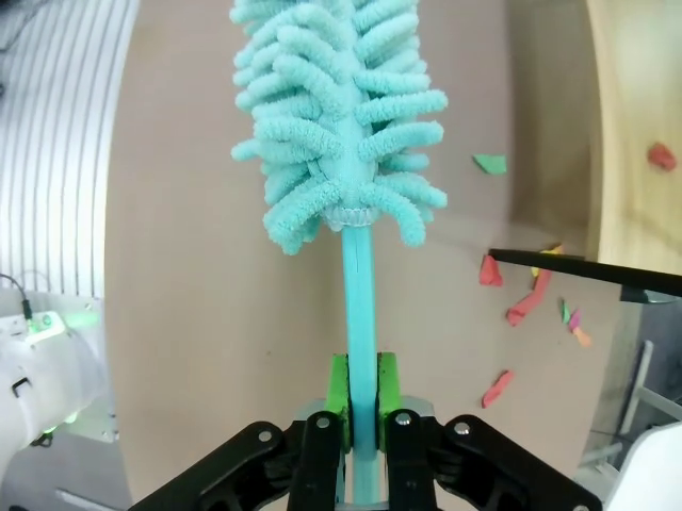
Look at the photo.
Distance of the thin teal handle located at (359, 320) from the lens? 118 mm
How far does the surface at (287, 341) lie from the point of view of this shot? 364 mm
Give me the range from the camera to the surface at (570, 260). 235 mm
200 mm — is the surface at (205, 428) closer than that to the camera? nope
